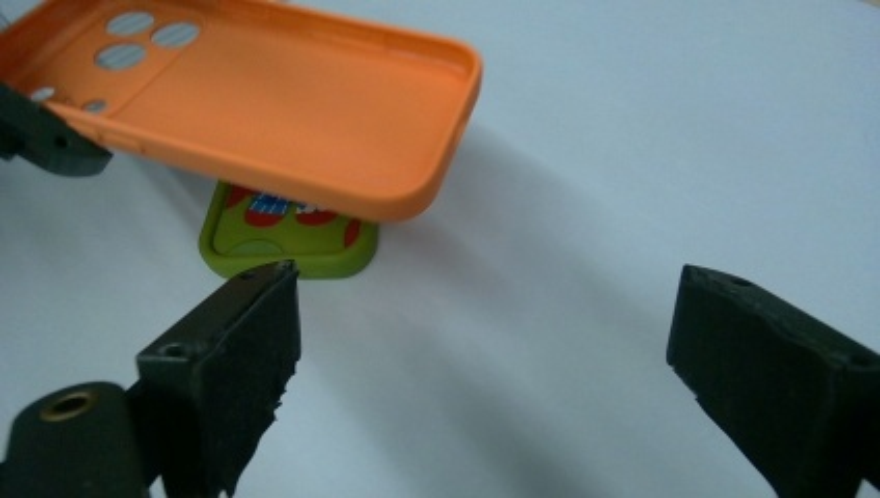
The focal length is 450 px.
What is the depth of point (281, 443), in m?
0.16
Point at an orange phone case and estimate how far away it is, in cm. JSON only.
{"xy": [281, 106], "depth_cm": 14.7}
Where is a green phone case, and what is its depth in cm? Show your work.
Location: (291, 243)
Endpoints: (205, 223), (365, 268)
Size in the image = √((365 - 205)² + (268 - 223)²) = 166 px
Real size ≈ 7.3 cm
Distance from the camera = focal length × real size / size in the image = 450 × 7.3 / 166 = 19.8 cm
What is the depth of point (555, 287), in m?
0.18
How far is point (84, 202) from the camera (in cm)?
22.6
